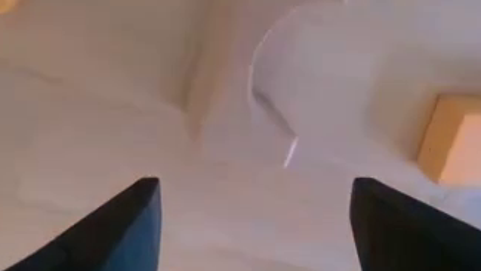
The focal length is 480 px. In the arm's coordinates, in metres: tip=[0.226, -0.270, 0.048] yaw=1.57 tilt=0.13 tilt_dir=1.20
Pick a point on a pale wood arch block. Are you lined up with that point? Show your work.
Pale wood arch block: pixel (240, 45)
Going straight down, the gripper lands at: (217, 122)
Offset right in the picture ≈ 0.007 m
Offset up in the picture ≈ 0.026 m
Picture right, in the arm's axes = (cos(yaw), sin(yaw)) = (cos(1.57), sin(1.57)) = (0.001, 1.000)
Picture up, in the arm's axes = (-sin(yaw), cos(yaw)) = (-1.000, 0.001)
Move = offset right × picture right + offset up × picture up = 0.007 × (0.001, 1.000) + 0.026 × (-1.000, 0.001) = (-0.026, 0.007) m
Target = tip + move = (0.226, -0.270) + (-0.026, 0.007) = (0.200, -0.263) m
Length of the move = √((-0.026)² + 0.007²) = 0.027 m
Lined up (within 0.02 m)? 0.027 ≥ 0.02, so no
